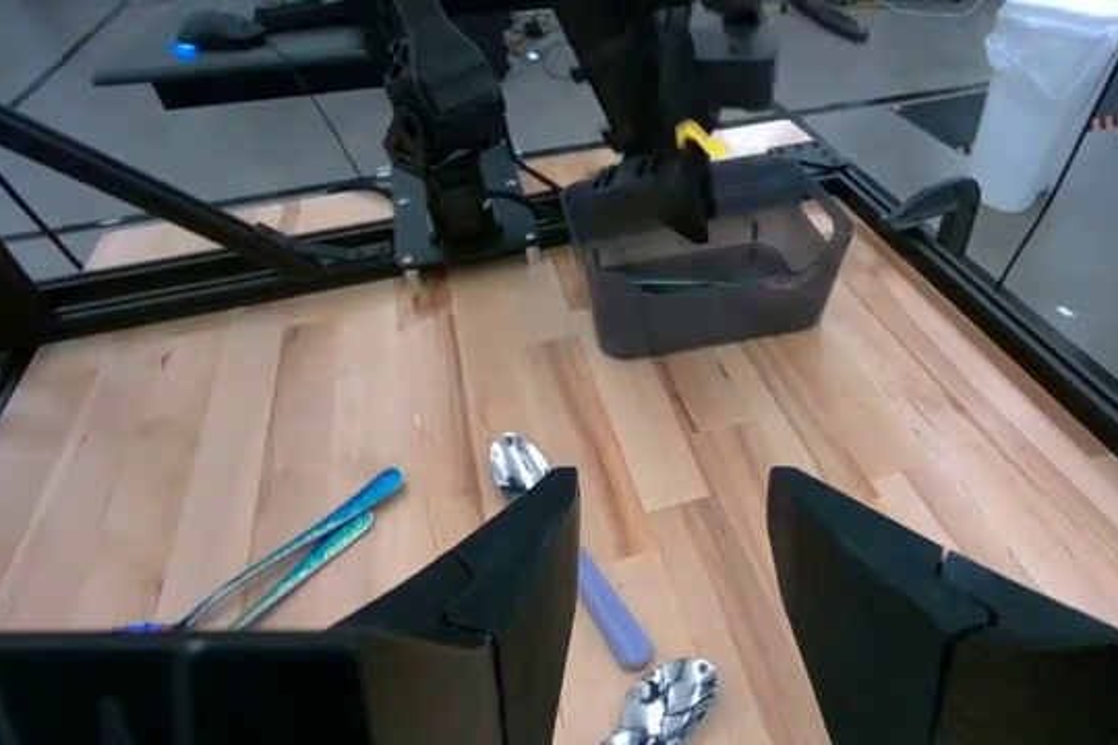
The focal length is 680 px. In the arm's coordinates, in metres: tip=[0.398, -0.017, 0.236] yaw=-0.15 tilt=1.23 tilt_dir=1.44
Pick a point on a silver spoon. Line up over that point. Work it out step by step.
Silver spoon: pixel (669, 702)
Going straight down, the gripper lands: below the image
Error right in the image ≈ 0.000 m
Error up in the image ≈ 0.065 m
Image right, in the arm's axes = (cos(yaw), sin(yaw)) = (cos(-0.15), sin(-0.15)) = (0.989, -0.149)
Image up, in the arm's axes = (-sin(yaw), cos(yaw)) = (0.149, 0.989)
Move = error right × image right + error up × image up = 0.000 × (0.989, -0.149) + 0.065 × (0.149, 0.989) = (0.010, 0.064) m
New position = tip + move = (0.398, -0.017) + (0.010, 0.064) = (0.408, 0.047) m
Distance to move = √(0.010² + 0.064²) = 0.065 m
Lined up before moving (within 0.02 m)? 0.065 ≥ 0.02, so no
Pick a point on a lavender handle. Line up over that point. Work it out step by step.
Lavender handle: pixel (628, 640)
Going straight down, the gripper lands: below the image
Error right in the image ≈ -0.019 m
Error up in the image ≈ 0.101 m
Image right, in the arm's axes = (cos(yaw), sin(yaw)) = (cos(-0.15), sin(-0.15)) = (0.989, -0.149)
Image up, in the arm's axes = (-sin(yaw), cos(yaw)) = (0.149, 0.989)
Move = error right × image right + error up × image up = -0.019 × (0.989, -0.149) + 0.101 × (0.149, 0.989) = (-0.004, 0.103) m
New position = tip + move = (0.398, -0.017) + (-0.004, 0.103) = (0.394, 0.086) m
Distance to move = √((-0.004)² + 0.103²) = 0.103 m
Lined up before moving (within 0.02 m)? 0.103 ≥ 0.02, so no
